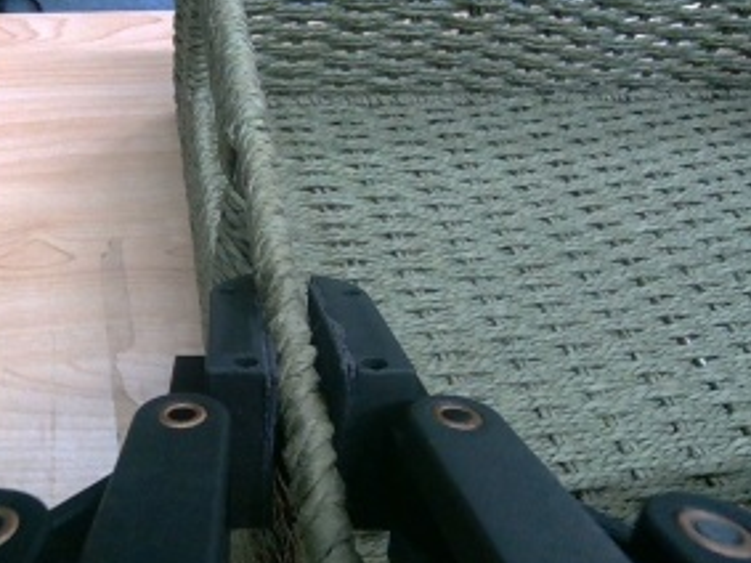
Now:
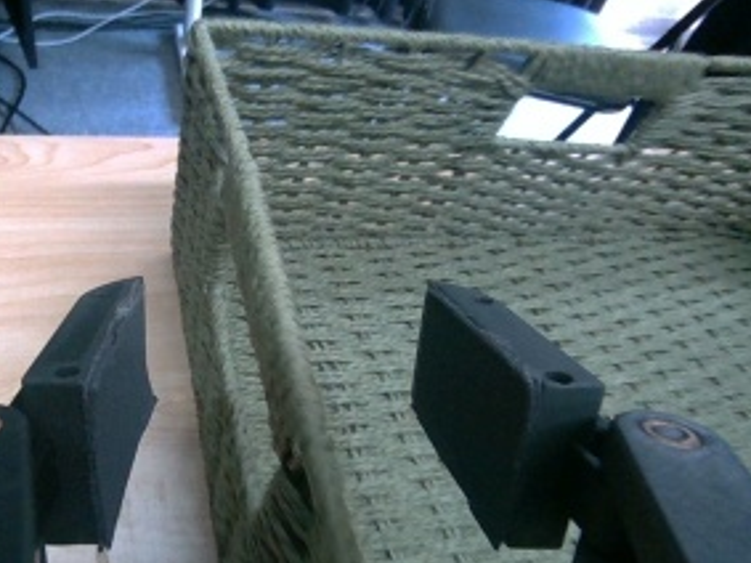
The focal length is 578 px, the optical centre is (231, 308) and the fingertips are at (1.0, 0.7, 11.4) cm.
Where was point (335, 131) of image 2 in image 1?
out of view
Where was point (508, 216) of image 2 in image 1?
[532, 68]
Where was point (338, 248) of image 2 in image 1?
[348, 104]
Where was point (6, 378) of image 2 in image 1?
[19, 227]
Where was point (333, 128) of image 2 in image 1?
out of view
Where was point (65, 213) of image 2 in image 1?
[74, 82]
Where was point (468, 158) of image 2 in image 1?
out of view
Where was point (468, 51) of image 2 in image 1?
out of view
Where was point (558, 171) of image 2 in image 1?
[588, 9]
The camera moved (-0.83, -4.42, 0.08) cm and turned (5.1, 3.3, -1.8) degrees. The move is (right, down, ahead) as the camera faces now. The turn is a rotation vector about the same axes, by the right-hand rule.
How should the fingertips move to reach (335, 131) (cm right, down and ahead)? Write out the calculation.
In image 1: out of view, so can't triangulate
Estimated depth ≈ 24.9 cm
Right of the camera = (x − centre x) × depth / focal length = (335 − 231) × 24.9 / 578 = 4.5 cm
Down from the camera = (y − centre y) × depth / focal length = (131 − 308) × 24.9 / 578 = -7.6 cm
Offset = (right, down, depth) − fingertips = (4.5, -7.6, 24.9) − (1.0, 0.7, 11.4) = (3.5, -8.3, 13.5) cm
Is that point where the fingertips would close? no
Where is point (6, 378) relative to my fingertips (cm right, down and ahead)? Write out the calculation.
In image 1: (19, 227)
Lens distortion: small
Without the rotation = (19, 227) rotated by (-5.1, -3.3, 1.8) degrees = (-16, 270)
Parallax in y = 270 − 378 = -108 px
Pixels from centre = 270 − 308 = -38 px
Depth = (focal length × move down − pixels from centre × move ahead) / parallax = (578 × (-4.42) − (-38) × 0.08) / (-108) = (-2554.76 − (-3.04)) / (-108) = -2551.72 / (-108) = 23.6 cm
Right of the camera = (x − centre x) × depth / focal length = (6 − 231) × 23.6 / 578 = -9.2 cm
Down from the camera = (y − centre y) × depth / focal length = (378 − 308) × 23.6 / 578 = 2.9 cm
Offset = (right, down, depth) − fingertips = (-9.2, 2.9, 23.6) − (1.0, 0.7, 11.4) = (-10.2, 2.2, 12.2) cm
Is that point where the fingertips would close? no
